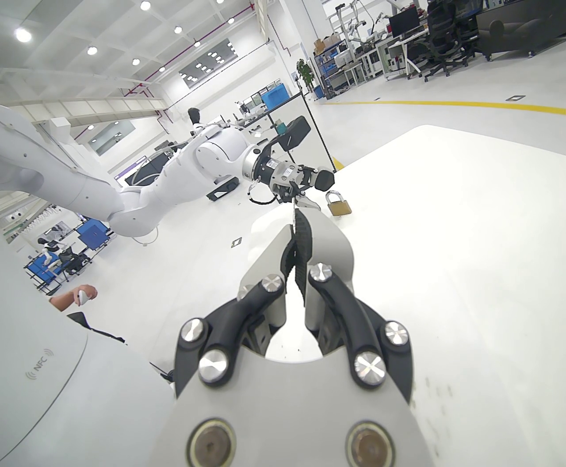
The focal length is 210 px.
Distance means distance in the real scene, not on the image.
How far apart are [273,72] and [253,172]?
6.658m

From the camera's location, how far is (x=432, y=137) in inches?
21.07

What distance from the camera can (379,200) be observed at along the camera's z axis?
1.471 feet

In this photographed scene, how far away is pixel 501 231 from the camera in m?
0.261

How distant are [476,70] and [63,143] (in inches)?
257.54

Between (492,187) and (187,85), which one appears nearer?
(492,187)

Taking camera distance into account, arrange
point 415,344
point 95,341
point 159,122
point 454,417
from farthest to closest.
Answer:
1. point 159,122
2. point 95,341
3. point 415,344
4. point 454,417

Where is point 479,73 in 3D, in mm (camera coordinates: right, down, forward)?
(2579, -1964, 2575)

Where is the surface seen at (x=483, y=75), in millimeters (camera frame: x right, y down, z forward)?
(2497, -1839, 2444)

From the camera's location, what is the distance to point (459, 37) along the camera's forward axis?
3033 millimetres

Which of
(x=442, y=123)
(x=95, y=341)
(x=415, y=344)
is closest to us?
(x=415, y=344)

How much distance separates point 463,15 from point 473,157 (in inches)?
178.10

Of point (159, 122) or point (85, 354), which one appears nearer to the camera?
point (85, 354)

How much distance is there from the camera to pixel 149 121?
5579 millimetres

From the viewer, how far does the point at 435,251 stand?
0.291 m

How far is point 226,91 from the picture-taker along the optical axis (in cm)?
570.9

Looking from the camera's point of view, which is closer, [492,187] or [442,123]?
[492,187]

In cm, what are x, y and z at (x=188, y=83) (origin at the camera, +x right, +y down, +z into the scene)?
(-269.6, -382.0, 567.0)

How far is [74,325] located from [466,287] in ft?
1.784

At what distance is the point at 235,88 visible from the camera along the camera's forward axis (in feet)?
18.772

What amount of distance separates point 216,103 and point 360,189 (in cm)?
647.7

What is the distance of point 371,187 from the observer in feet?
1.660

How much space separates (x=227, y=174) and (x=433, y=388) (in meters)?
0.453
